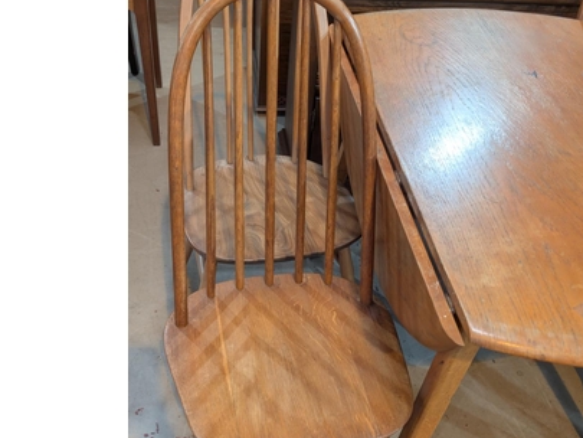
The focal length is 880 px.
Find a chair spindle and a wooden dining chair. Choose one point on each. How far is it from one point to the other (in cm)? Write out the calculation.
Chair spindle: pixel (209, 159), depth ≈ 149.1 cm
Wooden dining chair: pixel (298, 317), depth ≈ 163.8 cm
Offset across the image ≈ 31.9 cm
Depth offset = 163.8 - 149.1 = 14.7 cm
Total distance = √(offset across the image² + depth offset²) = √(31.9² + 14.7²) = 35.1 cm
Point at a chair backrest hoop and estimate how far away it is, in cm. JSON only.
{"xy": [180, 118], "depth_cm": 141.5}
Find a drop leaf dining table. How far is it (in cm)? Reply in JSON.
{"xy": [481, 190], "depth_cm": 152.7}
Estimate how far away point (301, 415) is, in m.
1.480
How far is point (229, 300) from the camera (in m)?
1.649
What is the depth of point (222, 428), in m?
1.445
